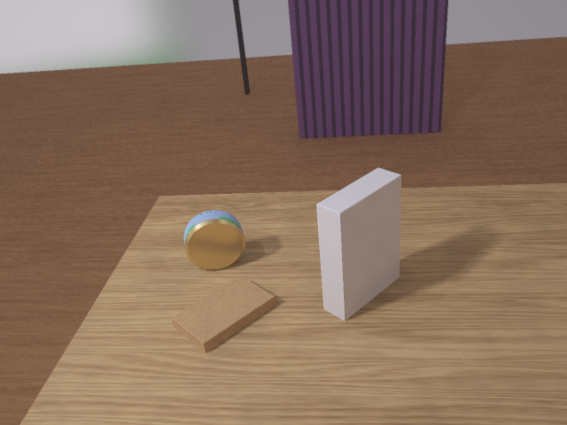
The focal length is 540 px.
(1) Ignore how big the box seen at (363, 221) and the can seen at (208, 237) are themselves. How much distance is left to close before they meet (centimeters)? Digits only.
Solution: 15.1
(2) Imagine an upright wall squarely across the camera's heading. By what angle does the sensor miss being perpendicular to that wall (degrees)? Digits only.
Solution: 60
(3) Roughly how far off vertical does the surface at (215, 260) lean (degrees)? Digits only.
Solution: 0
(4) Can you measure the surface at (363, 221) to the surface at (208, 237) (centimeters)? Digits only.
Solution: 23.4
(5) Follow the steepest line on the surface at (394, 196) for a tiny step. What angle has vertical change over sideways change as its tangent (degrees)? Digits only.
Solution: 90
